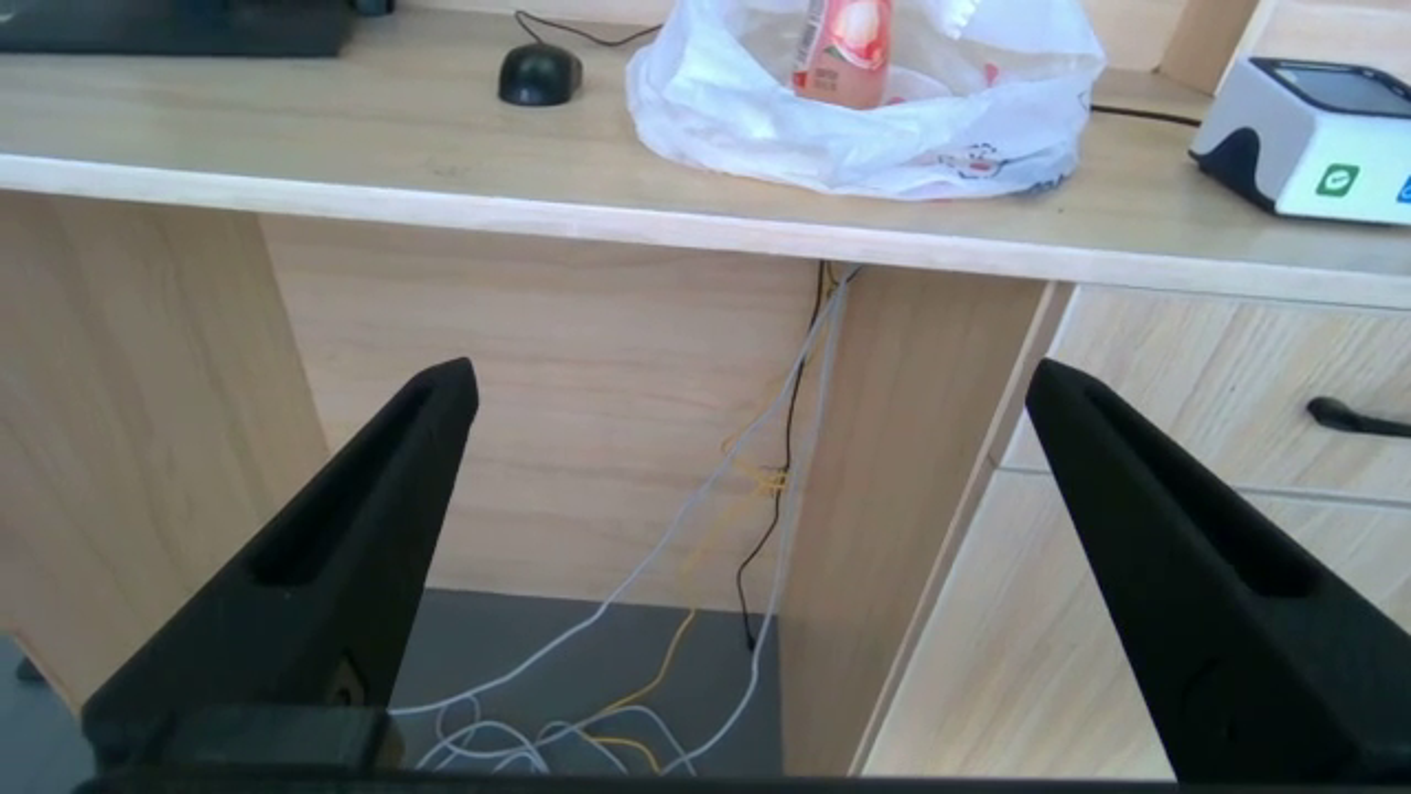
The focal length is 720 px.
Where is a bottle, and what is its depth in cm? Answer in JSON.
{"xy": [845, 47], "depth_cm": 48.9}
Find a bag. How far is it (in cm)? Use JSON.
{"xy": [977, 124], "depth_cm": 38.7}
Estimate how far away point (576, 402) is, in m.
1.03
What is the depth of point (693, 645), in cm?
121.2
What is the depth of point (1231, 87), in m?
0.45
